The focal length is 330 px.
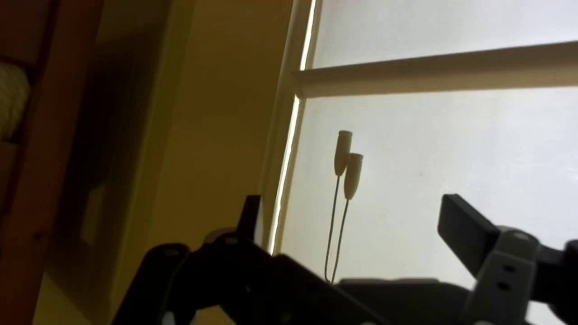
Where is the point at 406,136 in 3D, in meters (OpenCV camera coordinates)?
(0.078, -0.019, 0.225)

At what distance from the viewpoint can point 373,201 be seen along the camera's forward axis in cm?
23.5

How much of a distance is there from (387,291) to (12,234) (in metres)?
0.41

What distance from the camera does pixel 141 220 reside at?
1.327 ft

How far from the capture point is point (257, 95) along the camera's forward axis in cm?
30.4

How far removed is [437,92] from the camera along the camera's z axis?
213 millimetres

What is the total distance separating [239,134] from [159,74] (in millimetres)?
203

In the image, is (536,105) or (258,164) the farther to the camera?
(258,164)

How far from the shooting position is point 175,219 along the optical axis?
353 millimetres

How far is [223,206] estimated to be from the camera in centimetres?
30.9

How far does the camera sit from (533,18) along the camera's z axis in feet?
0.62

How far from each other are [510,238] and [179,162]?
320 mm

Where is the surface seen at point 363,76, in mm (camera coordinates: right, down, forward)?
(52, -64, 239)

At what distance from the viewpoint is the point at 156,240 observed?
1.216 ft

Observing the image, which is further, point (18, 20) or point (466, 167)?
point (18, 20)

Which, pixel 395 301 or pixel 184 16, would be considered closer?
pixel 395 301

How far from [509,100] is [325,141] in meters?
0.12

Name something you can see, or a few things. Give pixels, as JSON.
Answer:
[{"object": "cord", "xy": [331, 230]}]
